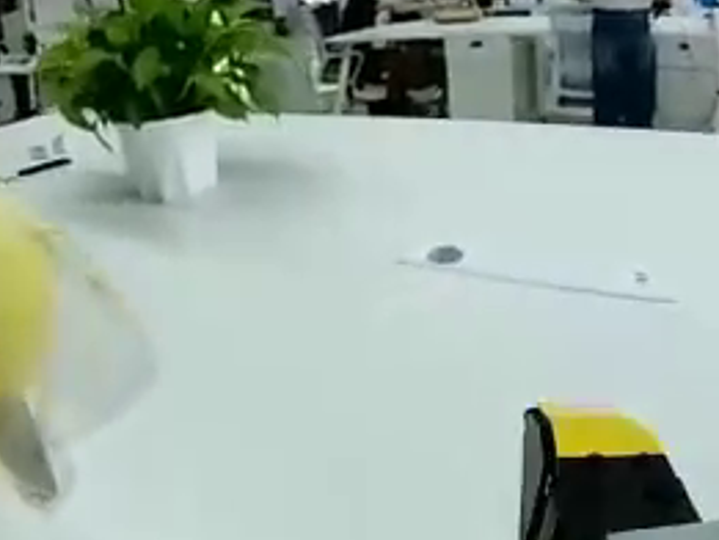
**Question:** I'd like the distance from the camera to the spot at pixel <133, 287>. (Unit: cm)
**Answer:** 58.2 cm.

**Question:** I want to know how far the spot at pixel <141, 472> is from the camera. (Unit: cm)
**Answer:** 34.9 cm.

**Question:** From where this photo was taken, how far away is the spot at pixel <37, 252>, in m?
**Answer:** 0.148 m.

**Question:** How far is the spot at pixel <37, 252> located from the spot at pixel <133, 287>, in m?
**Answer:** 0.459 m.

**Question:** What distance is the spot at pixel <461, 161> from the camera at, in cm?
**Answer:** 90.0 cm.

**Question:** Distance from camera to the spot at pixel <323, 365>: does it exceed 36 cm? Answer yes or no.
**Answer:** Yes.

